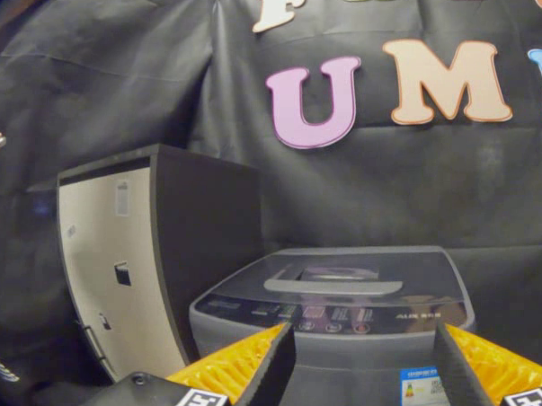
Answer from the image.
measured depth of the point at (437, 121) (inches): 24
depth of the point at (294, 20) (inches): 33
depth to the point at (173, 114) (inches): 36
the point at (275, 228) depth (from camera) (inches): 33
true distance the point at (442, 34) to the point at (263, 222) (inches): 32
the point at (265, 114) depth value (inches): 34
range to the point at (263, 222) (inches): 34
